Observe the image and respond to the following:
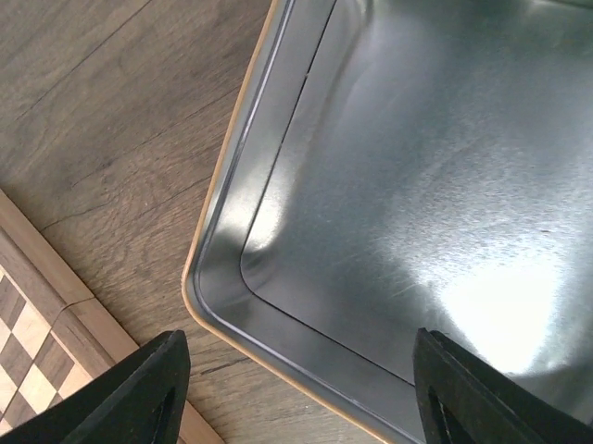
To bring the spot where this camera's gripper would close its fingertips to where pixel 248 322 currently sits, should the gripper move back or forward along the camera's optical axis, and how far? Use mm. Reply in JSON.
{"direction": "forward", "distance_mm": 84}

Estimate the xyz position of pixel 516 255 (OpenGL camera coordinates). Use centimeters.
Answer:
(10.1, -1.5, -16.3)

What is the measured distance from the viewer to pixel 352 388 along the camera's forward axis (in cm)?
16.1

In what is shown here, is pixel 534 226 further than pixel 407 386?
No

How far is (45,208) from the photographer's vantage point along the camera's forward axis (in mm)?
277

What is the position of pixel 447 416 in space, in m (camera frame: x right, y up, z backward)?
(0.034, -0.043, -0.079)

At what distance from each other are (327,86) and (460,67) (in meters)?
0.064

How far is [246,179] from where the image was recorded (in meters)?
0.178

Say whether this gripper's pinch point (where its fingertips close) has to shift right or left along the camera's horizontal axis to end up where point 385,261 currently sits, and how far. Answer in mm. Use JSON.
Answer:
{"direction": "right", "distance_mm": 45}

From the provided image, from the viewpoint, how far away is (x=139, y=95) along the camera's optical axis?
0.236m

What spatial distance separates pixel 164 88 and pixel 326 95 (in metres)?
0.108

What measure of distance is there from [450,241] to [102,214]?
228mm

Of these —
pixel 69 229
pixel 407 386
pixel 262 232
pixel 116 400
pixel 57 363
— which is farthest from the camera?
pixel 69 229

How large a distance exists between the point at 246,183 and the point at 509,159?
123mm

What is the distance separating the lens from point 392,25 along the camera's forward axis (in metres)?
0.176

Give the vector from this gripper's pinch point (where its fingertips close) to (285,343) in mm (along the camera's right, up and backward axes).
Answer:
(-6, -25, -82)

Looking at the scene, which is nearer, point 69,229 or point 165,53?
point 165,53

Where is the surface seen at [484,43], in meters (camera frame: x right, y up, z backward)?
(0.086, 0.081, -0.162)

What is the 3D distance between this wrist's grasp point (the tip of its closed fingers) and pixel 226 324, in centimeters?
8.0

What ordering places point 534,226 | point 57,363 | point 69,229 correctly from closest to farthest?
point 534,226 < point 57,363 < point 69,229

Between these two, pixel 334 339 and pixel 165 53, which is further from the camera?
pixel 165 53

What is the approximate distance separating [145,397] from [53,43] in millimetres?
292

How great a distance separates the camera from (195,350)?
9.22 inches

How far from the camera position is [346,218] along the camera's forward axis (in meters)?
0.191

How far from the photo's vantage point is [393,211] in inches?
7.15

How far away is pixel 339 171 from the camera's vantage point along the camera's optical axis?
0.190 meters

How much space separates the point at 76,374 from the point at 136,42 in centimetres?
22.4
